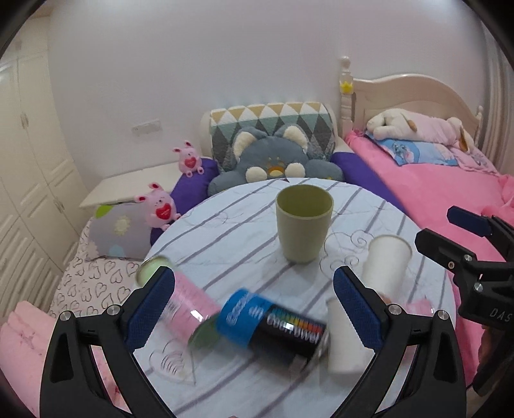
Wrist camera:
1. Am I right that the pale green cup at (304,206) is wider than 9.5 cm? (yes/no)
No
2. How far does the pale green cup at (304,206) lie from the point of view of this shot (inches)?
11
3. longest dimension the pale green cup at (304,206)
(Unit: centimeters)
12
